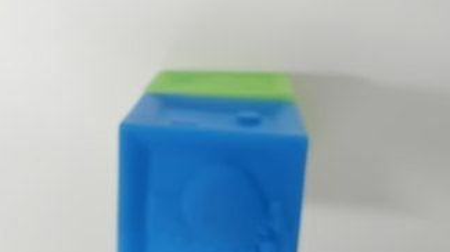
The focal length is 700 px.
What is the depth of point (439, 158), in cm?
30.6
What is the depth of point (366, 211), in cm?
31.3
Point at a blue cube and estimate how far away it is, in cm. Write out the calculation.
Location: (212, 166)
Edge pixels: (120, 192), (301, 202)
Size in the image = √((301 - 120)² + (202 - 192)²) = 181 px
Physical size ≈ 5.3 cm
Depth = focal length · physical size / size in the image = 700 · 5.3 / 181 = 20.5 cm
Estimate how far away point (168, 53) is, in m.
0.294
